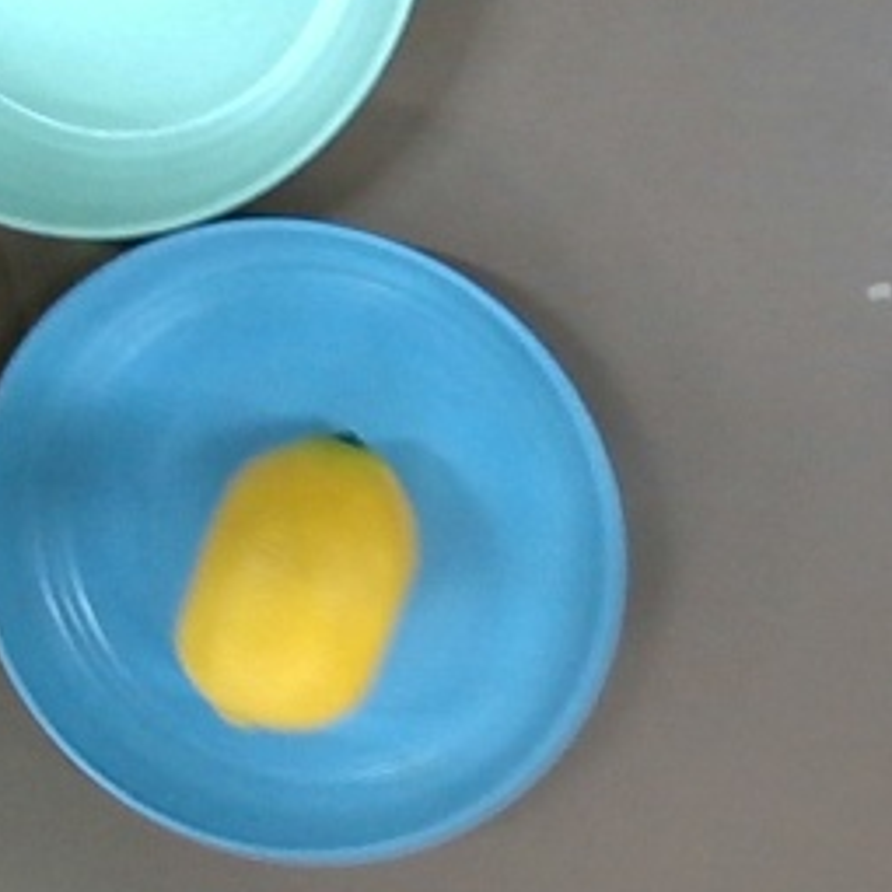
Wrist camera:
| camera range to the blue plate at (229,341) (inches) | 15.9 |
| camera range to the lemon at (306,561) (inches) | 14.2 |
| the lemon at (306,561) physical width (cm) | 5.6 |
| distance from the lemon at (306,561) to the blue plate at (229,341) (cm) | 8.2 |
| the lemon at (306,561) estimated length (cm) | 8.4 |
